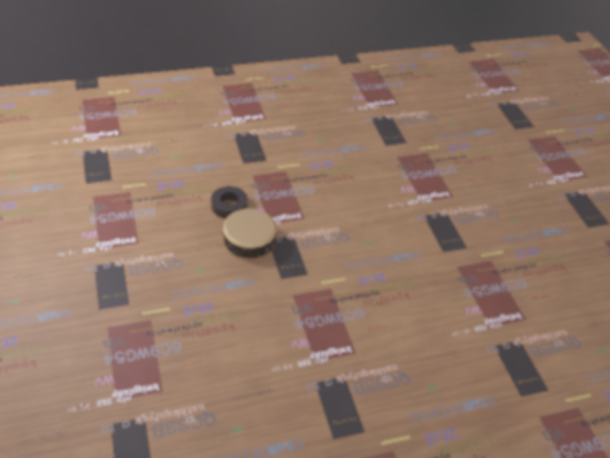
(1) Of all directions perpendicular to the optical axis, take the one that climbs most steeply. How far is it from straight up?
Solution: 46 degrees.
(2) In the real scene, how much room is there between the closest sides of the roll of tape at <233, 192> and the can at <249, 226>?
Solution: 12mm.
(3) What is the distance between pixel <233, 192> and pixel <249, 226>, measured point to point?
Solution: 100mm.
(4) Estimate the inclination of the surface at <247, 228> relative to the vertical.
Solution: 90 degrees.
